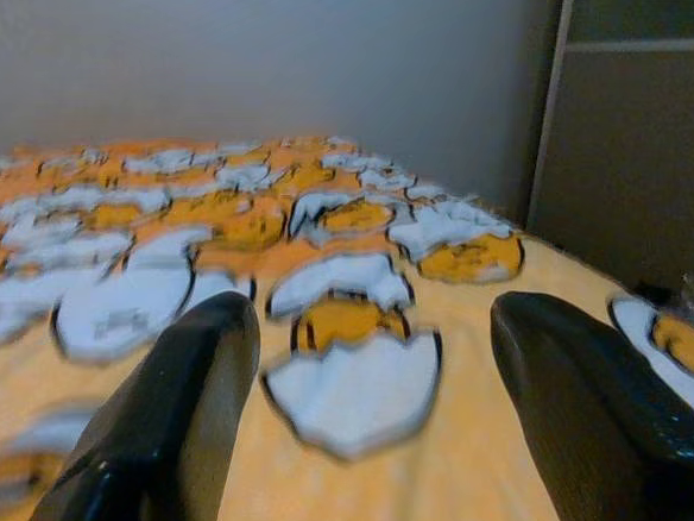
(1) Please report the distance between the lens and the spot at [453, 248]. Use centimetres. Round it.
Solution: 55 centimetres
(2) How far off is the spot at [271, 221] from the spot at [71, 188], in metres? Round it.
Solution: 0.45 metres
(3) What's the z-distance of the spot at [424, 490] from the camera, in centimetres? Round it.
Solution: 26 centimetres
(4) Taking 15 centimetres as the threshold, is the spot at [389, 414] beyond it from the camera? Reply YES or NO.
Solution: YES
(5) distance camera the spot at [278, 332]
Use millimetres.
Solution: 395 millimetres
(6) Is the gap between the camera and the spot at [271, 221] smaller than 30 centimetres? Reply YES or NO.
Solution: NO
